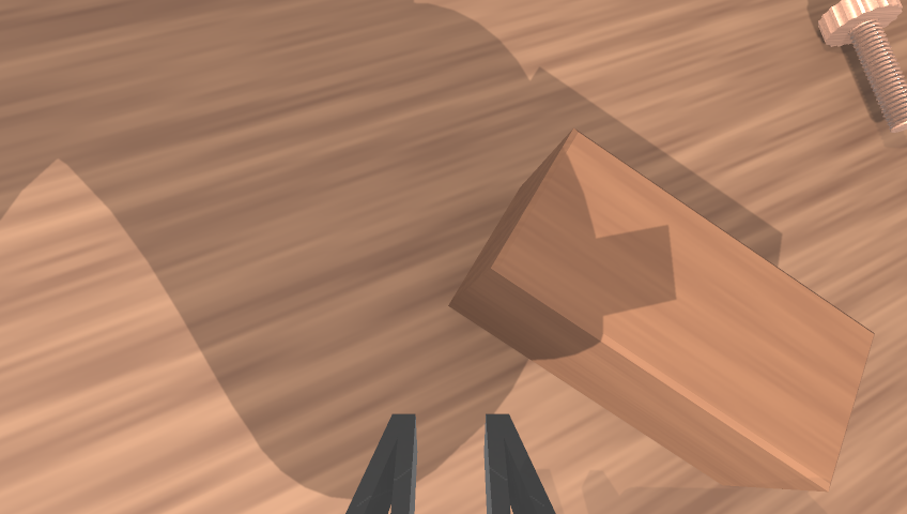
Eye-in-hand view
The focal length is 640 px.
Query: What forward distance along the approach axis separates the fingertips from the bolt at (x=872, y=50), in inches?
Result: 7.7 inches.
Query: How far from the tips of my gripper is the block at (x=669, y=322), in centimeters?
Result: 8.7 centimeters.
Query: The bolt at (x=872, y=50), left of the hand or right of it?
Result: Right.
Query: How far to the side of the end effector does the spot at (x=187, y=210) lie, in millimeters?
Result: Left: 78 millimeters.
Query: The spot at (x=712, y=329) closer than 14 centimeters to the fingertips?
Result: Yes.
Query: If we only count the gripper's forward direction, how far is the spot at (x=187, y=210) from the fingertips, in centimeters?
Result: 9.6 centimeters.
